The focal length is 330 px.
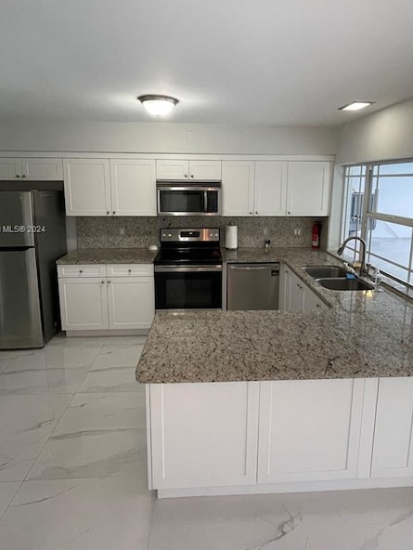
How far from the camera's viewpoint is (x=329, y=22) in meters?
1.17

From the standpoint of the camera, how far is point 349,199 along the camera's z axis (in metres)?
3.74

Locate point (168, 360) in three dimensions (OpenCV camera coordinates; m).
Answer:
(-0.18, 0.39, 1.66)

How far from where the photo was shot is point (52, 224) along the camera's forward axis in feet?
11.9

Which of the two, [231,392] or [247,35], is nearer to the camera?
[247,35]

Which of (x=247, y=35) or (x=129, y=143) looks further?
(x=129, y=143)

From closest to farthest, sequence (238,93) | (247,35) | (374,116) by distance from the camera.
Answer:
(247,35)
(238,93)
(374,116)

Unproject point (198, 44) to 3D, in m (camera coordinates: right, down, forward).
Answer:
(-0.04, -1.09, 1.40)

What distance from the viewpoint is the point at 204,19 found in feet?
3.87

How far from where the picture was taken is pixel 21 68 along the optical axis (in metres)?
1.79

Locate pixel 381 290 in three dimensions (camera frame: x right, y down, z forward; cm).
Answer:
(143, 11, 263)

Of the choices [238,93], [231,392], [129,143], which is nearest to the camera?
[231,392]

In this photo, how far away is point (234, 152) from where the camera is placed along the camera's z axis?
3.63 metres

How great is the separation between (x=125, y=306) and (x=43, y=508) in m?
2.06

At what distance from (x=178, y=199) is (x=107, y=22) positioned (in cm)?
250

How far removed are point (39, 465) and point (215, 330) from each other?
53.1 inches

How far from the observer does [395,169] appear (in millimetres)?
2768

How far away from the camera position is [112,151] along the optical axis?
357 centimetres

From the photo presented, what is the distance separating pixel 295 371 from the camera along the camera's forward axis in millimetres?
1552

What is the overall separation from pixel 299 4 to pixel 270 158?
2692 mm

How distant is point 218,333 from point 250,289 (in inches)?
77.3

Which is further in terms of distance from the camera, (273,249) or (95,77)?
(273,249)

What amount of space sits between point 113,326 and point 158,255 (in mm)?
936
